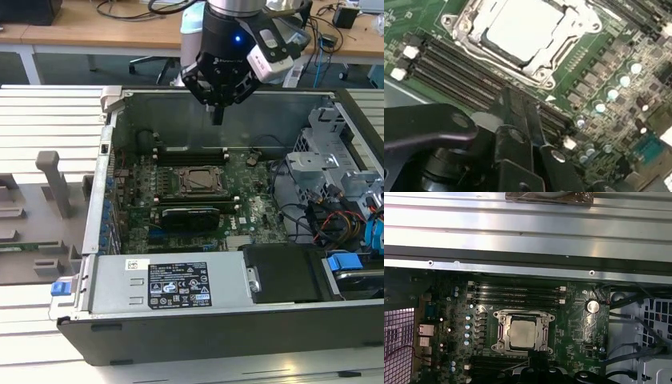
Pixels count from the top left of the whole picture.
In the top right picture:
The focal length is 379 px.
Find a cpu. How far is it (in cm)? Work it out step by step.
Location: (526, 26)
Endpoints: (500, 12), (548, 42)
Size in pixels = √((548 − 500)² + (42 − 12)²) = 57 px
Physical size ≈ 4.2 cm
Depth = focal length × physical size ÷ size in pixels = 379 × 4.2 ÷ 57 = 27.9 cm
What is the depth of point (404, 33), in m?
0.285
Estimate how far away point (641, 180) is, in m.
0.327
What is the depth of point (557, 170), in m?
0.117
